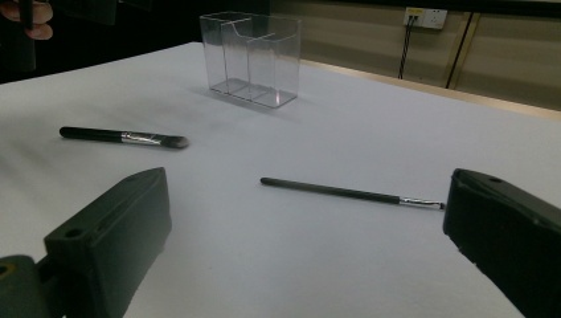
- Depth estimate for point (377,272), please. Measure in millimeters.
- Approx. 179 mm.
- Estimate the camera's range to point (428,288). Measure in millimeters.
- Approx. 170 mm.
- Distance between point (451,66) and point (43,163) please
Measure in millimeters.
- Approx. 1537 mm.
